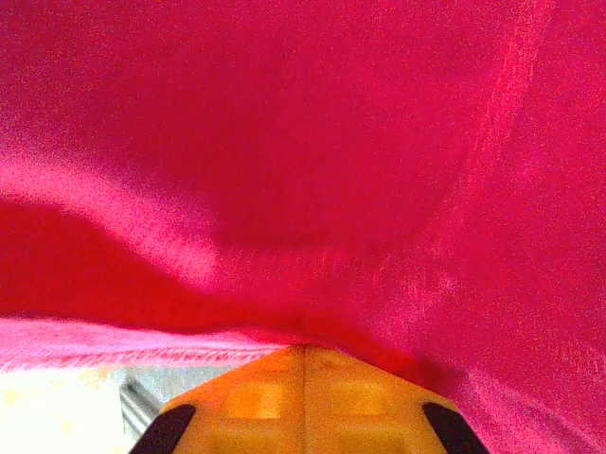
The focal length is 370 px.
Quick check: how far is the spot at pixel <397, 410> from the spot at pixel <360, 398>? [millimetres] Digits only.

10

how far the spot at pixel <115, 411> from the spot at pixel <24, 427>
[millimetres] Digits only.

124

How far is the spot at pixel <360, 398> from where the picture was taken? [millimetres] Digits only.

72

Which is closer to where the photo was taken from, the spot at pixel <255, 387> or the spot at pixel <24, 427>?

spot at pixel <255, 387>

Compute the norm of the vector from the spot at pixel <255, 387> to the spot at pixel <332, 375>. [millimetres] Digits only.

15

For this image, determine the depth of the spot at pixel <332, 375>. [millimetres] Digits only.

74

